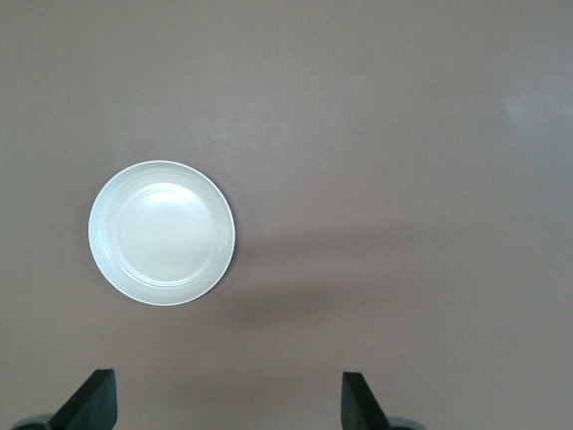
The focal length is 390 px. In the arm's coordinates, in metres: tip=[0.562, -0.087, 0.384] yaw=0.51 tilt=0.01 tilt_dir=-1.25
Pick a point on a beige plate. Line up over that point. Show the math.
Beige plate: at (161, 231)
Going straight down, the gripper lands at: (247, 248)
Offset right in the image ≈ -0.121 m
Offset up in the image ≈ 0.026 m
Image right, in the arm's axes = (cos(yaw), sin(yaw)) = (cos(0.51), sin(0.51)) = (0.873, 0.488)
Image up, in the arm's axes = (-sin(yaw), cos(yaw)) = (-0.488, 0.873)
Move = offset right × image right + offset up × image up = -0.121 × (0.873, 0.488) + 0.026 × (-0.488, 0.873) = (-0.118, -0.036) m
Target = tip + move = (0.562, -0.087) + (-0.118, -0.036) = (0.444, -0.123) m
Length of the move = √((-0.118)² + (-0.036)²) = 0.123 m
Lined up before the move (within 0.02 m)? 0.123 ≥ 0.02, so no
